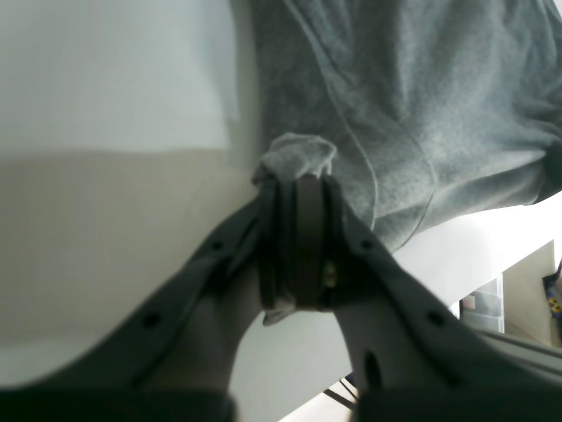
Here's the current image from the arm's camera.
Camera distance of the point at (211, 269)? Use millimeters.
Roughly 77 mm
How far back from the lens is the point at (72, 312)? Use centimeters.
Roughly 14.5 cm
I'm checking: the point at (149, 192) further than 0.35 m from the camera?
No
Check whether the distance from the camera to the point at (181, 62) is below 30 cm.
Yes
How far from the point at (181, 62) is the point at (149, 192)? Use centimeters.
Roughly 7.0 cm
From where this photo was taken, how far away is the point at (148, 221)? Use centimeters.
Roughly 16.1 cm
